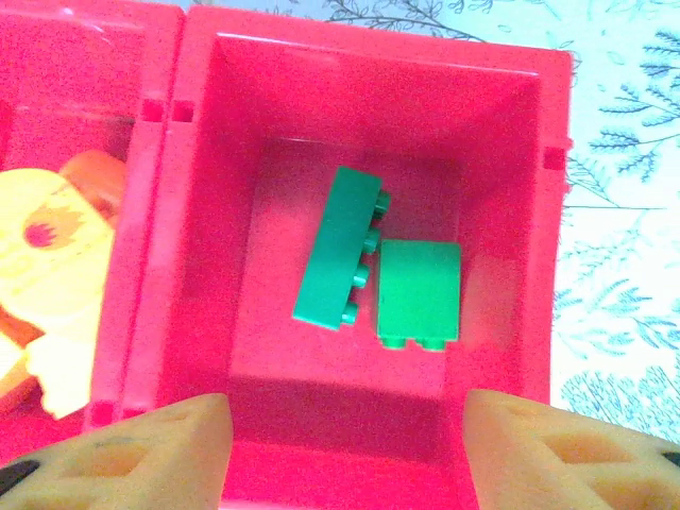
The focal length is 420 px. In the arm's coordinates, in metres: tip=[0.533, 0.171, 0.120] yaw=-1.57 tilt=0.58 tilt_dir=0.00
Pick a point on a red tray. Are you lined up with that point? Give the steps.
Red tray: pixel (347, 424)
Where the gripper would land: (346, 362)
Gap right in the image ≈ 0.000 m
Gap up in the image ≈ -0.027 m
Image right, in the arm's axes = (cos(yaw), sin(yaw)) = (cos(-1.57), sin(-1.57)) = (0.001, -1.000)
Image up, in the arm's axes = (-sin(yaw), cos(yaw)) = (1.000, 0.001)
Move = gap right * image right + gap up * image up = 0.000 * (0.001, -1.000) + (-0.027) * (1.000, 0.001) = (-0.027, 0.000) m
Target = tip + move = (0.533, 0.171) + (-0.027, 0.000) = (0.506, 0.171) m
Length of the move = sqrt((-0.027)^2 + 0.000^2) = 0.027 m
Lined up (within 0.02 m)? 0.027 >= 0.02, so no
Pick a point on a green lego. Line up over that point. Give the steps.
Green lego: pixel (357, 202)
Where the gripper would land: (346, 362)
Gap right in the image ≈ 0.006 m
Gap up in the image ≈ 0.066 m
Image right, in the arm's axes = (cos(yaw), sin(yaw)) = (cos(-1.57), sin(-1.57)) = (0.001, -1.000)
Image up, in the arm's axes = (-sin(yaw), cos(yaw)) = (1.000, 0.001)
Move = gap right * image right + gap up * image up = 0.006 * (0.001, -1.000) + 0.066 * (1.000, 0.001) = (0.066, -0.006) m
Target = tip + move = (0.533, 0.171) + (0.066, -0.006) = (0.599, 0.165) m
Length of the move = sqrt(0.066^2 + (-0.006)^2) = 0.066 m
Lined up before the move (within 0.02 m)? 0.066 >= 0.02, so no
